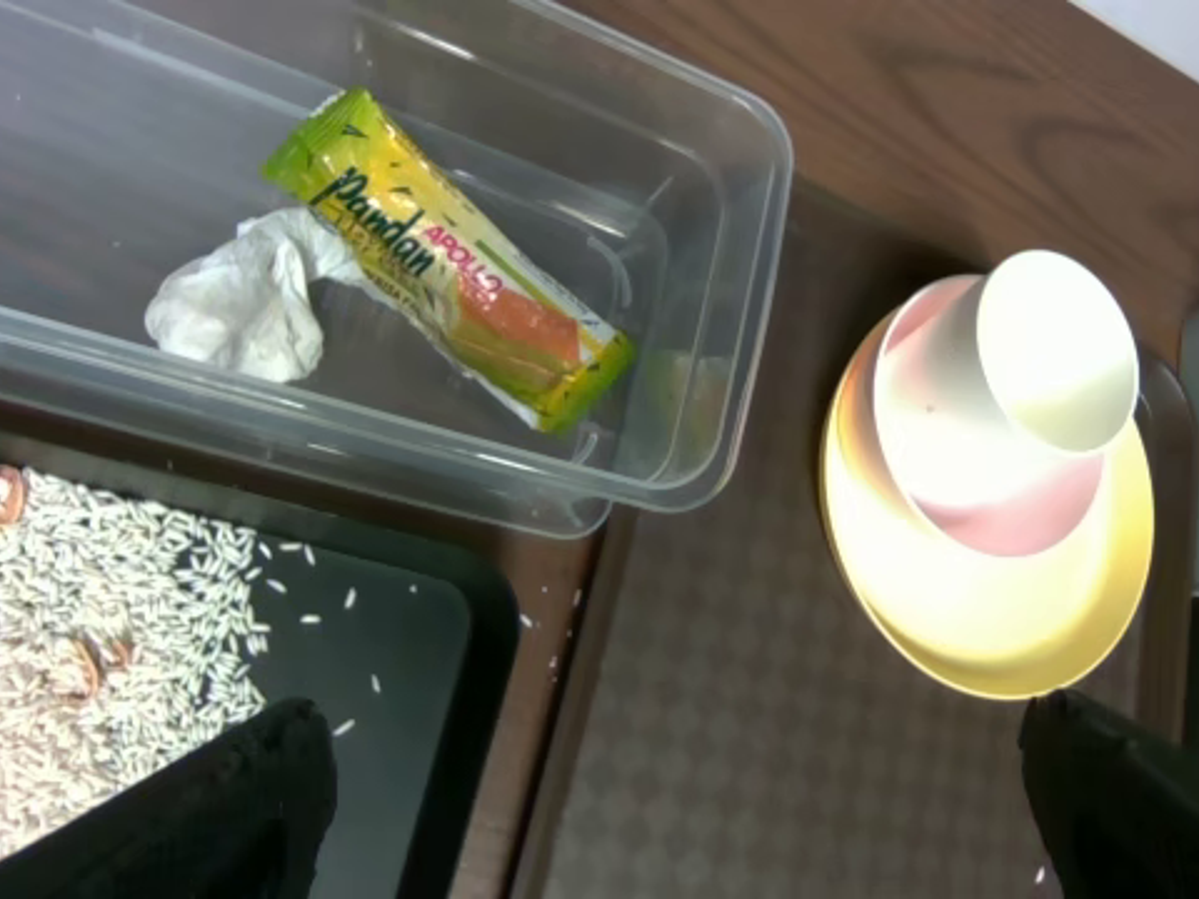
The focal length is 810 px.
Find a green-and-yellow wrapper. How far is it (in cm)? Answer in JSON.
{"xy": [503, 320], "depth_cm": 29.8}
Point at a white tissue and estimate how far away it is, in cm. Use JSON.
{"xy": [231, 320], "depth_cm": 24.7}
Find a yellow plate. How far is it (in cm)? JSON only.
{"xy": [1007, 625], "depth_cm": 37.4}
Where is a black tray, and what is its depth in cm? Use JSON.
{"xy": [425, 635], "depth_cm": 28.8}
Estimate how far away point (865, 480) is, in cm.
34.6
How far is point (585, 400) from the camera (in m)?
0.31
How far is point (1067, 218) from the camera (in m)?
0.44
